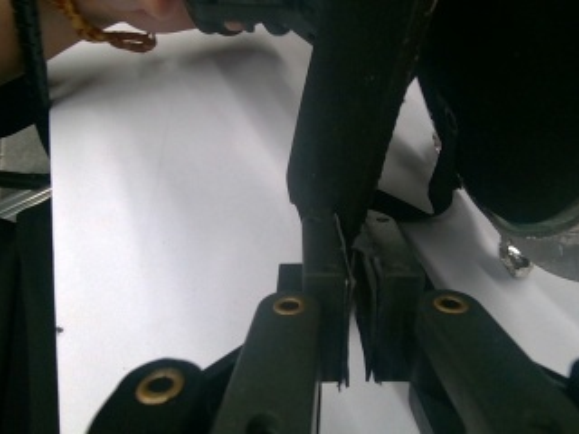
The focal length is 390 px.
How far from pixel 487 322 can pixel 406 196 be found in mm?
98

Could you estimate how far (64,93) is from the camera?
264mm

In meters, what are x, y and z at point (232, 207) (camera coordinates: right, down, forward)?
(-0.025, -0.004, 0.174)

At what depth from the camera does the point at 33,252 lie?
0.862 ft

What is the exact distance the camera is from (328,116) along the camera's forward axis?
3.73 inches

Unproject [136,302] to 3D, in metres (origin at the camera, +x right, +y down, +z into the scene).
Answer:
(-0.060, 0.034, 0.160)

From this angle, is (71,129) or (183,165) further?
(71,129)

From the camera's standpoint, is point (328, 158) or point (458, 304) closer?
point (458, 304)

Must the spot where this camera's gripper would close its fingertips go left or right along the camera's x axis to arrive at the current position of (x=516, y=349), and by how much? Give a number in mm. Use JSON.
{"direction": "right", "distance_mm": 19}

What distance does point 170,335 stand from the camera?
148mm

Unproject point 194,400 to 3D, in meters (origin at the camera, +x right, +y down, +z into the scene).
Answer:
(-0.013, 0.025, 0.053)

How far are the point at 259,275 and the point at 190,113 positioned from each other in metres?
0.11

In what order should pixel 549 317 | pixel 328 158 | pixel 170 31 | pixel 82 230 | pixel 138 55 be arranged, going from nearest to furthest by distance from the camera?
pixel 328 158 → pixel 549 317 → pixel 82 230 → pixel 170 31 → pixel 138 55

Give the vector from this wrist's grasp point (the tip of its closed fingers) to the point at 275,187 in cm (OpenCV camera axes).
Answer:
(-2.1, -2.0, 6.3)

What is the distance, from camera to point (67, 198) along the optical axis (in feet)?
0.67

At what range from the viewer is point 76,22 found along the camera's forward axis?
22.5 cm

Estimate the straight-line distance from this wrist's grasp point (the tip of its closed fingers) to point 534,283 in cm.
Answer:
7.0

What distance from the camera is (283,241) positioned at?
158mm

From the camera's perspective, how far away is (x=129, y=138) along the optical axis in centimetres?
22.0

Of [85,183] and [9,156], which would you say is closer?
[85,183]

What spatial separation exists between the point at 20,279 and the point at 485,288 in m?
0.28

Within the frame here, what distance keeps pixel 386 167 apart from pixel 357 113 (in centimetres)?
8.5

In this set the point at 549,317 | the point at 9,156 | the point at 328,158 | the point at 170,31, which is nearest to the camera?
the point at 328,158

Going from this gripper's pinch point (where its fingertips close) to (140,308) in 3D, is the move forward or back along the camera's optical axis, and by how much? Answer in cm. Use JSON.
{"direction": "forward", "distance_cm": 4.6}

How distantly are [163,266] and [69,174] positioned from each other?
9.2 cm

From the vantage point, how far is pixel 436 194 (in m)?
0.14

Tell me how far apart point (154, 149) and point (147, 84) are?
60mm
